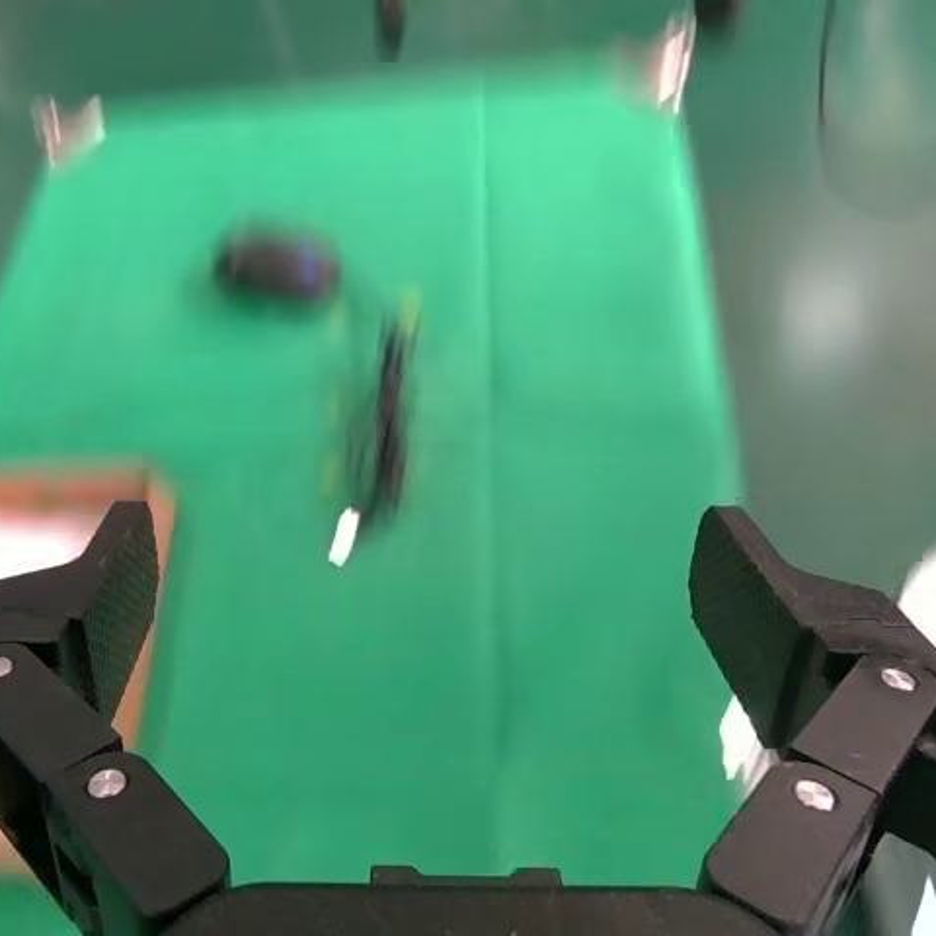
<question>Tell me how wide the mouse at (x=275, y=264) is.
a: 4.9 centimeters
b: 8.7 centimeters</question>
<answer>a: 4.9 centimeters</answer>
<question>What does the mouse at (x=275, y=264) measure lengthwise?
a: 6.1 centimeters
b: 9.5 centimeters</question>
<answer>b: 9.5 centimeters</answer>
